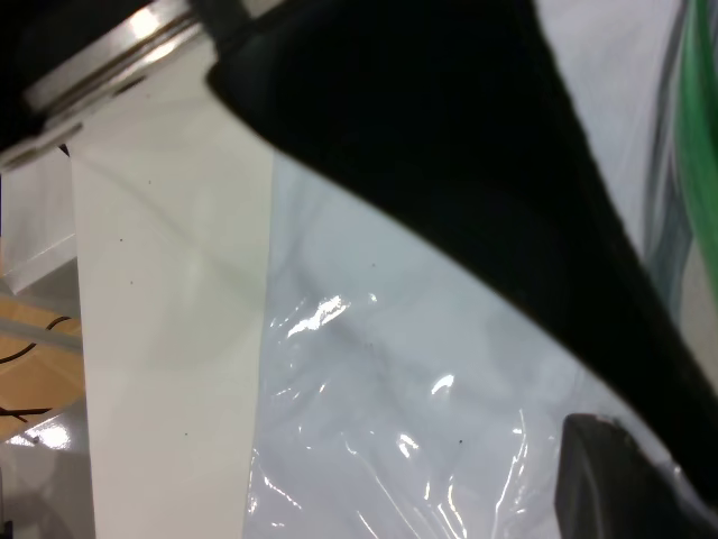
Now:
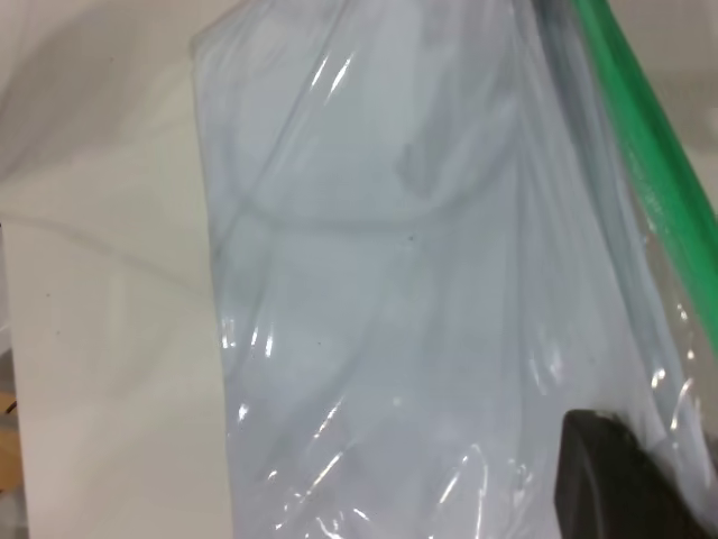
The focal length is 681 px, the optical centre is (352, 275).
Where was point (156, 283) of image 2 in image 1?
[247, 252]
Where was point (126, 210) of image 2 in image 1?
[216, 165]
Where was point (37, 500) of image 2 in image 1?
[105, 468]
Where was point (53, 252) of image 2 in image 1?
[133, 201]
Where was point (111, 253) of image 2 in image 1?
[198, 211]
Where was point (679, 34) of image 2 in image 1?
out of view
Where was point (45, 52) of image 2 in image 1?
out of view
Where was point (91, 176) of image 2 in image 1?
[179, 122]
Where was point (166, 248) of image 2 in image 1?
[260, 215]
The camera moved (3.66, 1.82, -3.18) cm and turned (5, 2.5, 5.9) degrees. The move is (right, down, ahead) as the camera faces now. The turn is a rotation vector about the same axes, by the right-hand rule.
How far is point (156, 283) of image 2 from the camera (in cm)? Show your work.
In image 1: (247, 252)
Lens distortion: small
With the camera's turn undone = (247, 252) rotated by (-5, -2.5, -5.9) degrees = (217, 324)
Parallax in x = 217 − 156 = 61 px
Pixels from centre = 217 − 352 = -135 px
Depth = (focal length × move right − pixels from centre × move ahead) / parallax = (681 × 3.66 − (-135) × (-3.18)) / 61 = (2492.46 − 429.3) / 61 = 2063.16 / 61 = 33.8 cm
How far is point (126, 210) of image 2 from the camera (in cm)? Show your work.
In image 1: (216, 165)
Lens distortion: small
With the camera's turn undone = (216, 165) rotated by (-5, -2.5, -5.9) degrees = (179, 240)
Parallax in x = 179 − 126 = 53 px
Pixels from centre = 179 − 352 = -173 px
Depth = (focal length × move right − pixels from centre × move ahead) / parallax = (681 × 3.66 − (-173) × (-3.18)) / 53 = (2492.46 − 550.14) / 53 = 1942.32 / 53 = 36.6 cm
